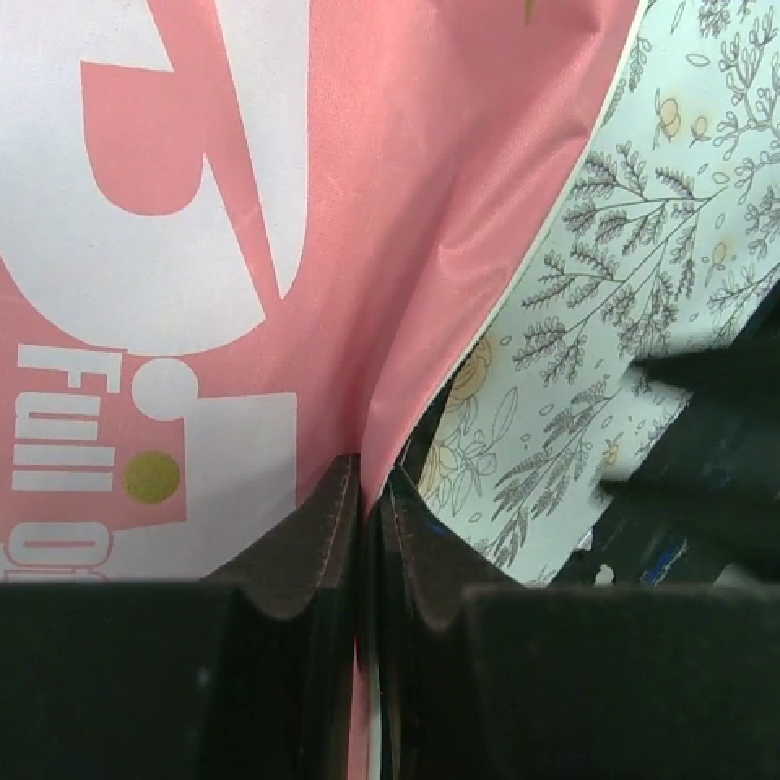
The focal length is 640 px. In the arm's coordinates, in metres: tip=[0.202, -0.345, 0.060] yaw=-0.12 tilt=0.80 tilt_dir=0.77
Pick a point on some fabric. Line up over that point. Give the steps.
Fabric: pixel (751, 106)
Spot straight below the gripper: (351, 461)
Offset right in the picture: about 0.197 m
Offset up in the picture: about 0.099 m
Picture right, in the arm's axes = (cos(yaw), sin(yaw)) = (cos(-0.12), sin(-0.12)) = (0.993, -0.120)
Picture up, in the arm's axes = (-sin(yaw), cos(yaw)) = (0.120, 0.993)
Move = offset right * picture right + offset up * picture up = 0.197 * (0.993, -0.120) + 0.099 * (0.120, 0.993) = (0.208, 0.075) m
Goal = tip + move = (0.202, -0.345) + (0.208, 0.075) = (0.410, -0.270) m
Distance to move = sqrt(0.208^2 + 0.075^2) = 0.221 m
Lined up before the move (within 0.02 m)? 0.221 >= 0.02, so no
